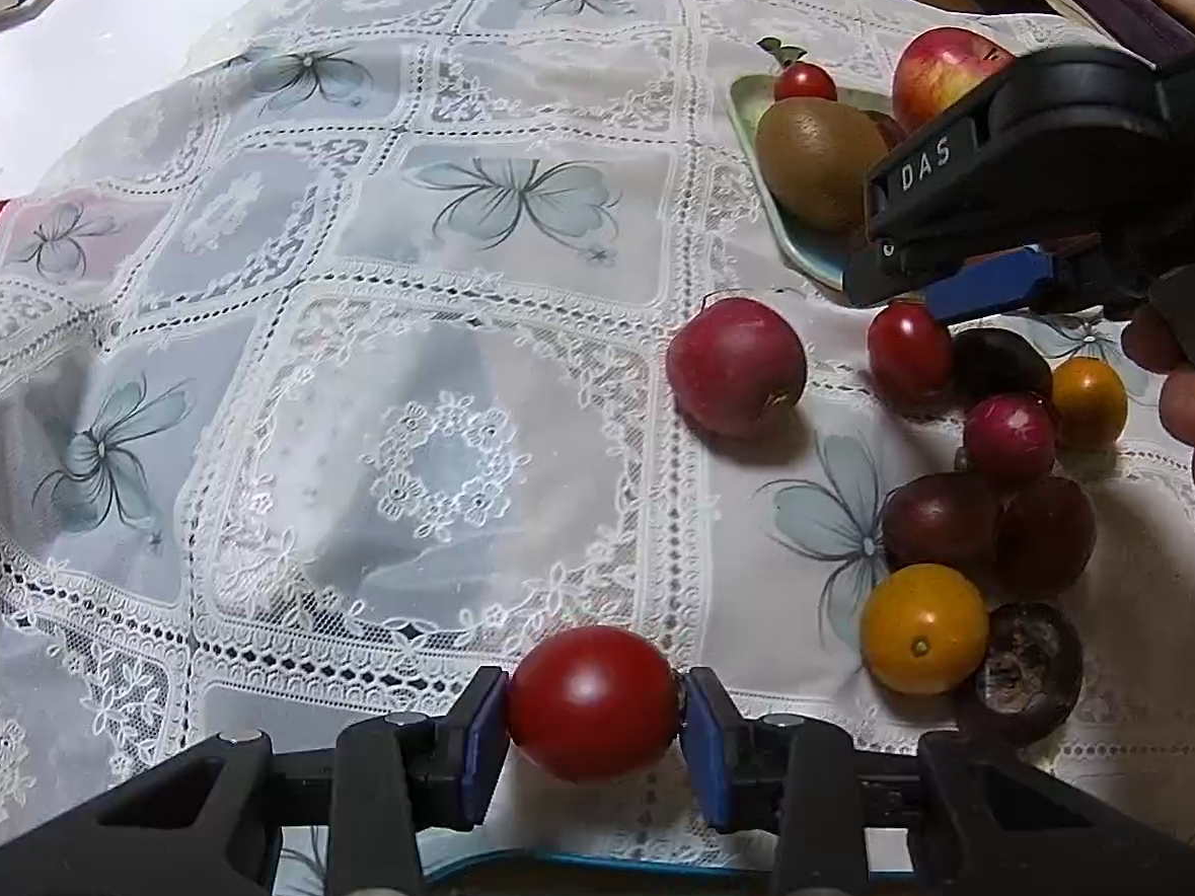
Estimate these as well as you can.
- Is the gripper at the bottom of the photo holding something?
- Yes, it is holding a round red item between its jaws.
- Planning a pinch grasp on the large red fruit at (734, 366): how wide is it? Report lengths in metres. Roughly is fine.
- 0.04 m
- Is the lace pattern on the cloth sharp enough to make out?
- Yes, it's fairly clear
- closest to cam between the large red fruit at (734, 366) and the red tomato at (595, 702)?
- the red tomato
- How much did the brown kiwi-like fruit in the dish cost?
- I can't tell its price from the photo.
